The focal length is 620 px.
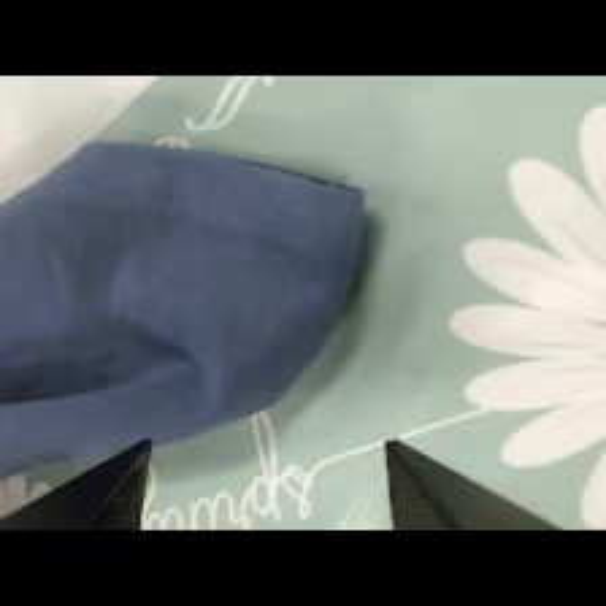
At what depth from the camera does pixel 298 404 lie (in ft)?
0.72

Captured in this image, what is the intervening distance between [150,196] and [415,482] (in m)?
0.13

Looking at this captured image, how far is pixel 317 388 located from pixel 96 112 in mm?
123

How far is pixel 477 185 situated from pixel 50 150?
154mm

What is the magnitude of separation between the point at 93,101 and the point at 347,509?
0.554 feet

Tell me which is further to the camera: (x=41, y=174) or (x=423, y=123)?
(x=41, y=174)

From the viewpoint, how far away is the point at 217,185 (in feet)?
0.65

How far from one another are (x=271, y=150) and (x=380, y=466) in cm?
10.9

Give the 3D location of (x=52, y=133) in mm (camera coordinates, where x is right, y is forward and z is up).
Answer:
(-77, 228, 74)

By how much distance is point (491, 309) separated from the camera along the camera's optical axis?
17.6 cm

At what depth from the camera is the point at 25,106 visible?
22.8 centimetres

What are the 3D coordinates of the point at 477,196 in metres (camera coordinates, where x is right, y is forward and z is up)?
(0.058, 0.168, 0.038)

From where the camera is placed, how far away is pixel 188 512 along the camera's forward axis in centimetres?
26.4

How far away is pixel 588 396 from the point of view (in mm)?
169

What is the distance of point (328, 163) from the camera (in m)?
0.18

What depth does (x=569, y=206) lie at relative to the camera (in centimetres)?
15.8

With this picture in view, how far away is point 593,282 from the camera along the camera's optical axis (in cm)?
16.0

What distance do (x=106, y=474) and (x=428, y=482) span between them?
0.276ft

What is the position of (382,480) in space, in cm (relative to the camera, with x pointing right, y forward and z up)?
(4.0, 20.9, -4.9)
